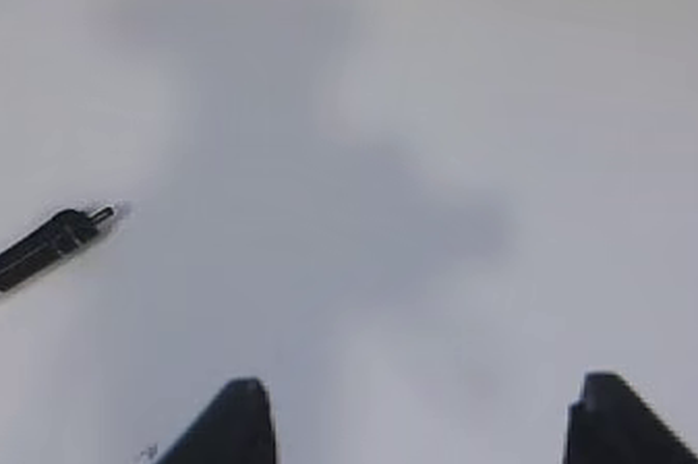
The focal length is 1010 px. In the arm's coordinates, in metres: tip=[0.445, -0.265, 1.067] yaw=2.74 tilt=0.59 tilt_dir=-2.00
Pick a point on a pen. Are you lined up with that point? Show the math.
Pen: at (71, 230)
Going straight down, the gripper lands at: (391, 378)
Error right in the picture ≈ -0.127 m
Error up in the picture ≈ 0.059 m
Picture right, in the arm's axes = (cos(yaw), sin(yaw)) = (cos(2.74), sin(2.74)) = (-0.920, 0.391)
Picture up, in the arm's axes = (-sin(yaw), cos(yaw)) = (-0.391, -0.920)
Move = error right × picture right + error up × picture up = -0.127 × (-0.920, 0.391) + 0.059 × (-0.391, -0.920) = (0.094, -0.104) m
New position = tip + move = (0.445, -0.265) + (0.094, -0.104) = (0.539, -0.369) m
Distance to move = √(0.094² + (-0.104)²) = 0.140 m
Lined up (within 0.02 m)? 0.140 ≥ 0.02, so no
